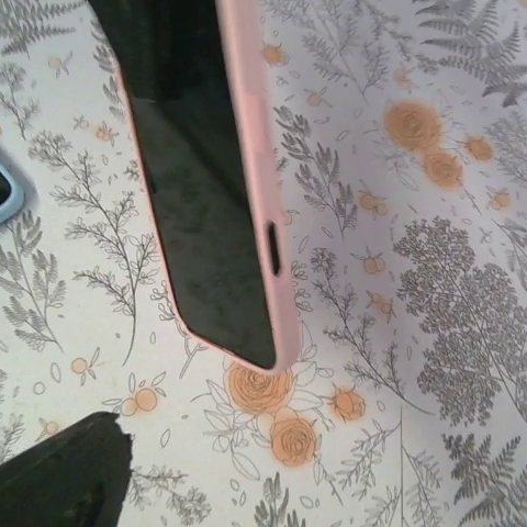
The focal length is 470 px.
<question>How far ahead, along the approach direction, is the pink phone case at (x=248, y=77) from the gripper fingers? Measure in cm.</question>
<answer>about 7.4 cm</answer>
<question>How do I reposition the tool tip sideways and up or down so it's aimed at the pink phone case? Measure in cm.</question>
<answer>left: 2.8 cm and up: 6.3 cm</answer>
